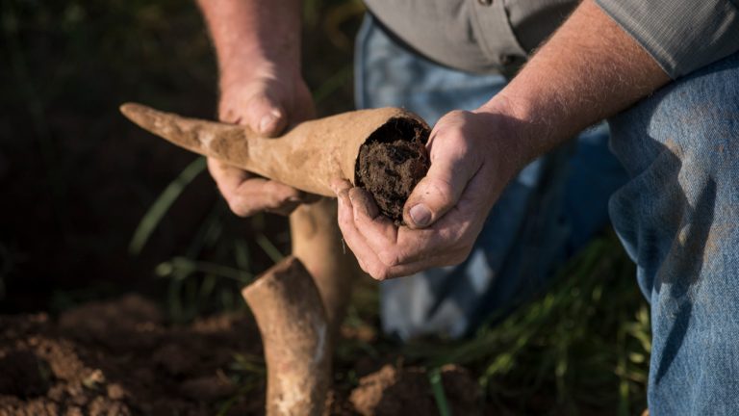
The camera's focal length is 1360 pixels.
### Would the clump of dark soil @ (394,166) go between two walls 9 cm apart?
yes

